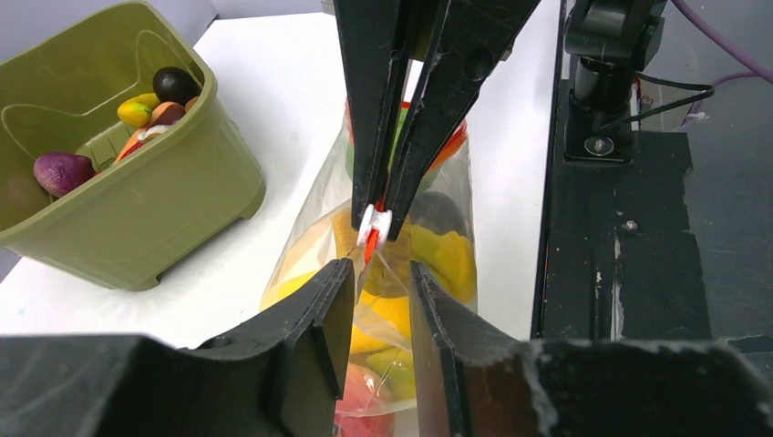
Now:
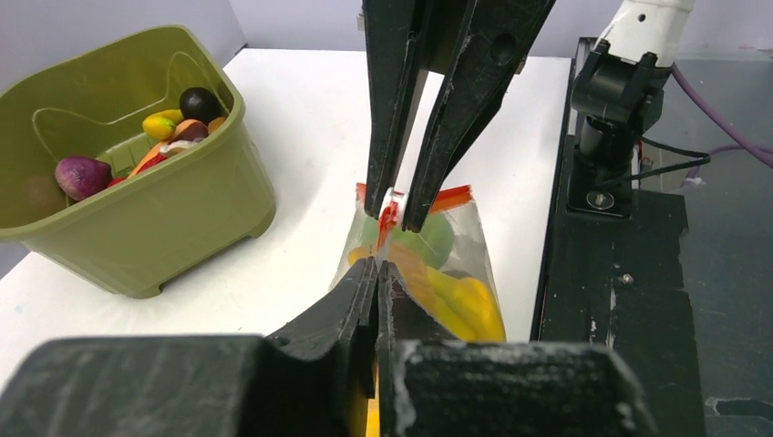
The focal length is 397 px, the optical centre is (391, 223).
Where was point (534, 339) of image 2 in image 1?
[539, 295]
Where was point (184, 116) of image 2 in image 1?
[160, 99]
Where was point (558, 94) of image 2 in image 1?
[549, 37]
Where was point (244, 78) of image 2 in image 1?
[218, 52]
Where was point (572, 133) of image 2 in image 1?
[565, 77]
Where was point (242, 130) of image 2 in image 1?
[217, 108]
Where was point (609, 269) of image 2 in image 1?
[611, 216]
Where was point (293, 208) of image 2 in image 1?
[283, 185]
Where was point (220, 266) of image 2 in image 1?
[215, 251]
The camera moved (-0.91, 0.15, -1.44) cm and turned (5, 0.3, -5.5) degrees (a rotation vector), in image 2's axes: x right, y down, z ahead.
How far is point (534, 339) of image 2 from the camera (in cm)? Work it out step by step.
Match in image 1: (539, 295)
Lens distortion: small
With the camera's turn undone = (539, 295) rotated by (-5, -0.3, 5.5) degrees = (530, 345)
Shift in y = 345 - 339 = 6 px, too small to triangulate
Depth: about 38.6 cm
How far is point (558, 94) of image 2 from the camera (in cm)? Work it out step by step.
Match in image 1: (549, 37)
Lens distortion: small
With the camera's turn undone = (549, 37) rotated by (-5, -0.3, 5.5) degrees = (556, 93)
Shift in x = 556 - 558 = -2 px, too small to triangulate
Depth: about 61.7 cm
